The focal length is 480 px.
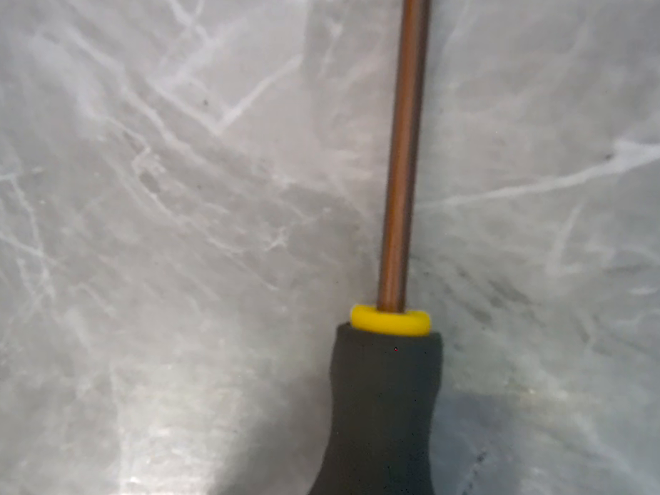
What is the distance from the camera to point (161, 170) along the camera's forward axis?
96mm

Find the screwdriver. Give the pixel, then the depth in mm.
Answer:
(372, 483), 73 mm

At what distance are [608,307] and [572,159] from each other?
1.03 inches

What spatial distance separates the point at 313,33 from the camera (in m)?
0.092

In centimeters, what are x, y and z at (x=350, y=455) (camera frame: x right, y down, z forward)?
(0.3, 3.2, 7.5)

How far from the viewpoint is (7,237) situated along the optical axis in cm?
9.9

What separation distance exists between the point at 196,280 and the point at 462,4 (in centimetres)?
6.8

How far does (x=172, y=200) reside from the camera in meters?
0.095

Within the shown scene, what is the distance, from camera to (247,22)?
9.3 centimetres

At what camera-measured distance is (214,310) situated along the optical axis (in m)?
0.095

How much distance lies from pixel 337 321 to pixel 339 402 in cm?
1.7

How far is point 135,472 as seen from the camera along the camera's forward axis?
0.097 metres

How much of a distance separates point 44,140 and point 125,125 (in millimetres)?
17

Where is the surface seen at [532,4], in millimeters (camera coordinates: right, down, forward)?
(35, -39, 87)

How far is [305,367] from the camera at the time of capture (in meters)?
0.093
